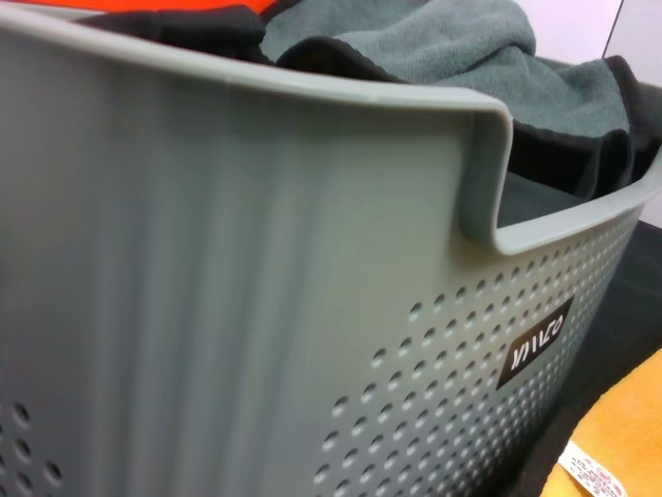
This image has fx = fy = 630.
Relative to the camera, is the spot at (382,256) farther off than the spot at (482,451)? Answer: No.
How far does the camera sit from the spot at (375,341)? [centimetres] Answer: 14.1 cm.
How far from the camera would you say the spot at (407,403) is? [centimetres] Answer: 16.8 cm.
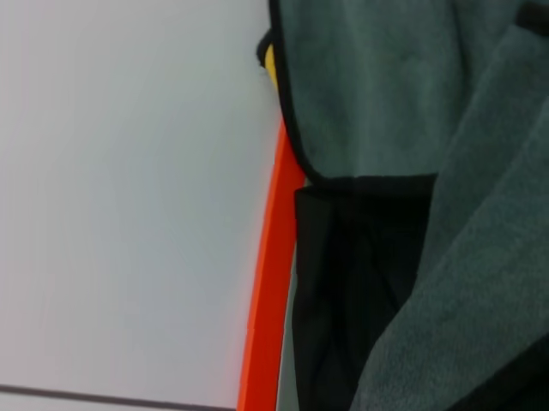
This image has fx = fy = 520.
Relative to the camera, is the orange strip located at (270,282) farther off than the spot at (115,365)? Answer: Yes.
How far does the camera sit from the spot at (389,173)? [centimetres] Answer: 27.3 cm.
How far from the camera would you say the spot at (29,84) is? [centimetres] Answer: 30.3 cm.
